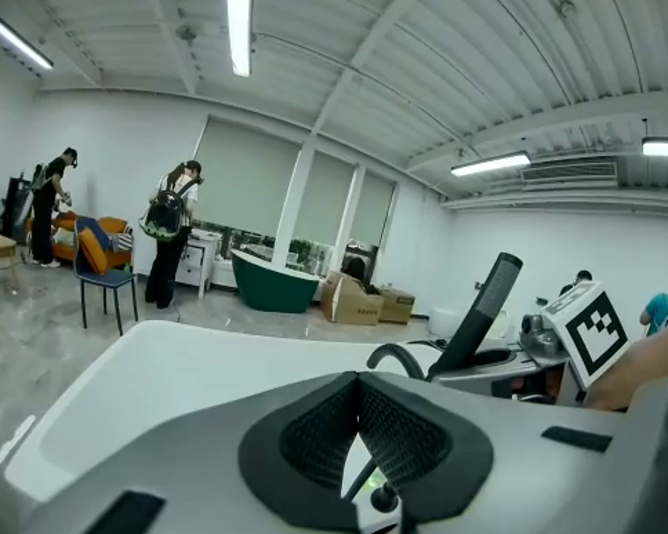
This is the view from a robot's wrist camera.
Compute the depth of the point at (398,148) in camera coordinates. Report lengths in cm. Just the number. 298.8
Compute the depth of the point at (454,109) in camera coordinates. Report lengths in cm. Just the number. 174.3
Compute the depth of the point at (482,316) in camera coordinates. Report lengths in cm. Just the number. 15.6
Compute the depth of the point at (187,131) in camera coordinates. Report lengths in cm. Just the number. 243.0
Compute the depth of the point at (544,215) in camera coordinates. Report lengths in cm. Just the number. 220.4
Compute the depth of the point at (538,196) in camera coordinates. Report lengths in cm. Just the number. 197.5
